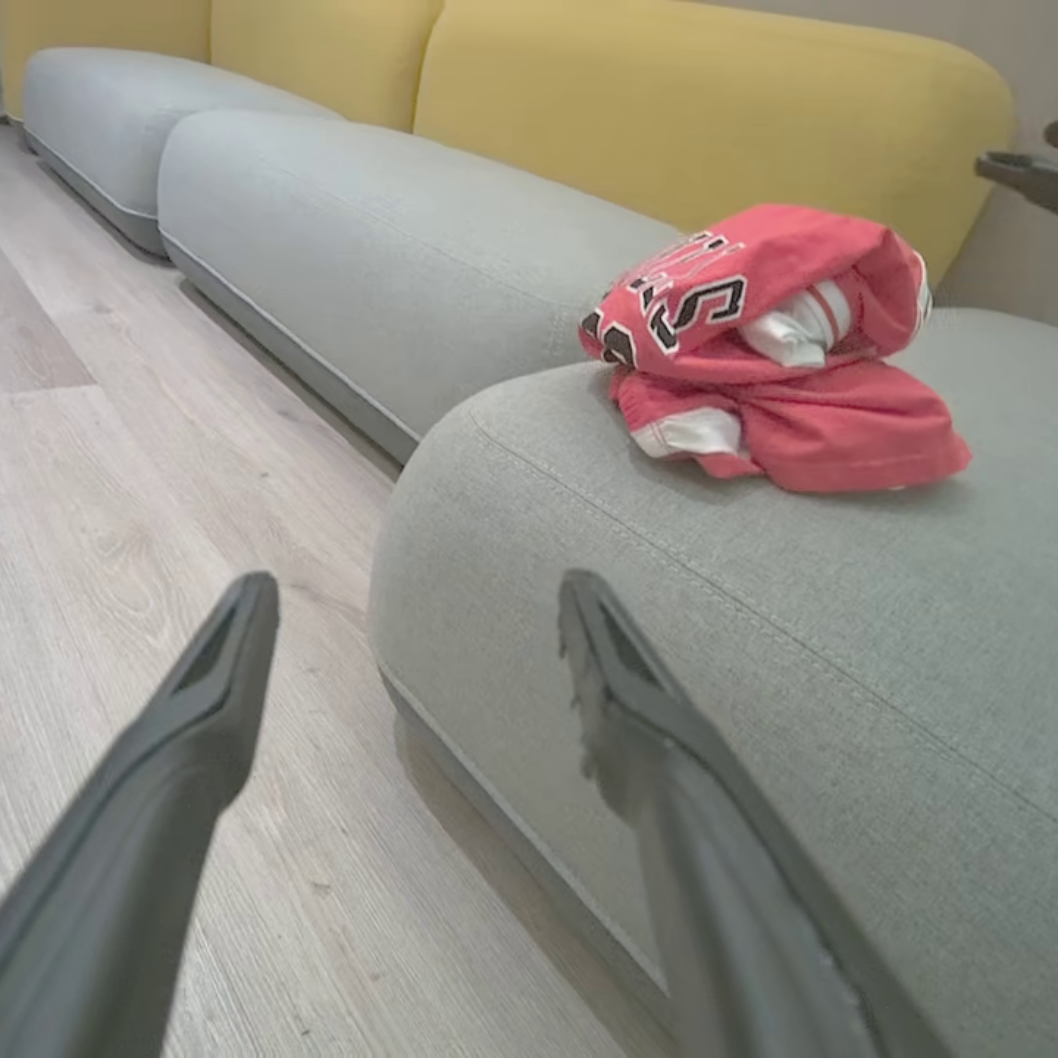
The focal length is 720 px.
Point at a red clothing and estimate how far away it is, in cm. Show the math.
Position in the image: (836, 428)
Opposite edges: (612, 399), (919, 325)
Span in pixels = √((919 − 612)² + (399 − 325)²) = 316 px
Actual span ≈ 17.7 cm
Distance = focal length × actual span / span in pixels = 720 × 17.7 / 316 = 40.3 cm
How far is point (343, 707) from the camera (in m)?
0.70
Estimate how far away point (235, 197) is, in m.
1.26
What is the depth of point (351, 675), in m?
0.73
